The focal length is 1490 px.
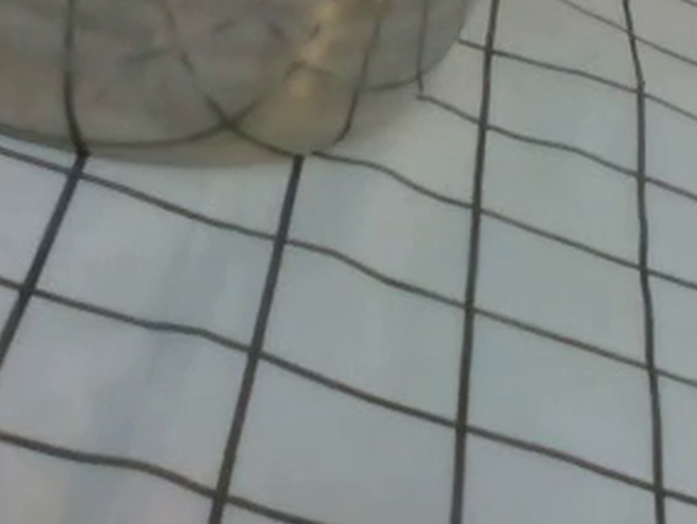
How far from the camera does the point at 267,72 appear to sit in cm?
34.8

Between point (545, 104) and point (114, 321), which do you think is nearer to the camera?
point (114, 321)

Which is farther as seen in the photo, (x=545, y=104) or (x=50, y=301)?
(x=545, y=104)

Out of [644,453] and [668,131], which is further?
[668,131]

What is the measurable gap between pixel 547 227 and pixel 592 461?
0.263ft

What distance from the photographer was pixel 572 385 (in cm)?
35.0

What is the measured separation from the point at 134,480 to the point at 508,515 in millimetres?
80

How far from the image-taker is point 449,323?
0.352m

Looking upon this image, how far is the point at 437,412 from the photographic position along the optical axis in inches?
12.92

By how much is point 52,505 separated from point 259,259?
0.290ft

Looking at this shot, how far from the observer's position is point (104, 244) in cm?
33.2

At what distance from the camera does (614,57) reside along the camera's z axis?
0.469 meters

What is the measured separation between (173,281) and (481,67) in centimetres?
14.5

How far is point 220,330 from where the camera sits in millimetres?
324

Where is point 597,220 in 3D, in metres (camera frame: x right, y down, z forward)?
(0.067, -0.011, 0.403)

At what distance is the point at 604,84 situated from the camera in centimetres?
45.5

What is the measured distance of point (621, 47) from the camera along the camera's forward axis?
1.556 feet

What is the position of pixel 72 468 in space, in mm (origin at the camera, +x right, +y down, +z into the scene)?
(-52, 39, 285)

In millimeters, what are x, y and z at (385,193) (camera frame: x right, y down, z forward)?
(9, -17, 379)

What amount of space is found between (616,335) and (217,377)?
0.359 ft

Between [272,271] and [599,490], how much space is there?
89mm
